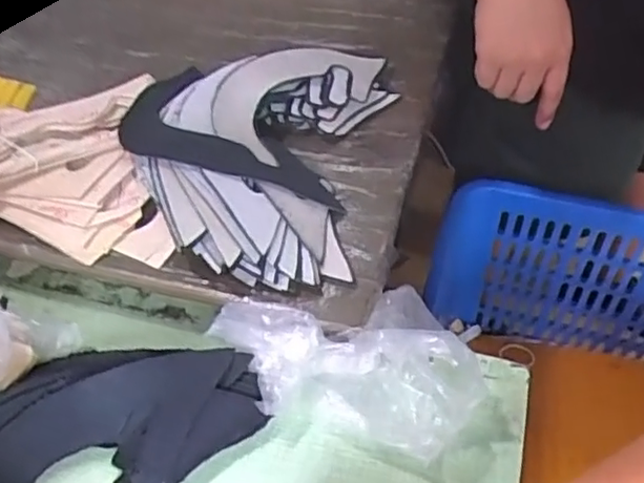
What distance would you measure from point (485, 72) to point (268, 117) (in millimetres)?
208

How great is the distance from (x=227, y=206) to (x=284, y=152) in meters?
0.097

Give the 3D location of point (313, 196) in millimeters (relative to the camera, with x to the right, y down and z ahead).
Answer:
(-6, -34, 509)

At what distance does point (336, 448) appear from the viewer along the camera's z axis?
43.5 centimetres

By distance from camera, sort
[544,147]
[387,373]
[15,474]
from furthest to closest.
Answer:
[544,147] > [387,373] > [15,474]

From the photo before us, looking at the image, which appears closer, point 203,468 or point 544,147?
point 203,468

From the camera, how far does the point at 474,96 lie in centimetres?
71.6

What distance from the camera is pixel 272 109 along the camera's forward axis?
58.5 centimetres

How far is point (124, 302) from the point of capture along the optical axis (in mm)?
519

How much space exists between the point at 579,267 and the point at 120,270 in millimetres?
602

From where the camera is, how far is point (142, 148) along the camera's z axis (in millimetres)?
501

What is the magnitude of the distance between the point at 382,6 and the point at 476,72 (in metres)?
0.179

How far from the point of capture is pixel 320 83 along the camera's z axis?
0.580 m

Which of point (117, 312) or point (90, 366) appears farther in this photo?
point (117, 312)

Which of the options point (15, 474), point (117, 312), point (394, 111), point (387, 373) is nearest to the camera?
point (15, 474)

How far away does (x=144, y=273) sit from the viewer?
47.7 centimetres

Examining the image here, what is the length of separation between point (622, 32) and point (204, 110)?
434 millimetres

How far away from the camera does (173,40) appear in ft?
2.447

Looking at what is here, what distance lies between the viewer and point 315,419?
0.445 m

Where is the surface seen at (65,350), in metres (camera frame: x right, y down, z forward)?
(-0.185, 0.079, 0.477)

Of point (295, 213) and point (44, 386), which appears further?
point (295, 213)

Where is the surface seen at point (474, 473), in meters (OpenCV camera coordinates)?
(0.097, 0.147, 0.420)

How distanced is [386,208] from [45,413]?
0.282 m
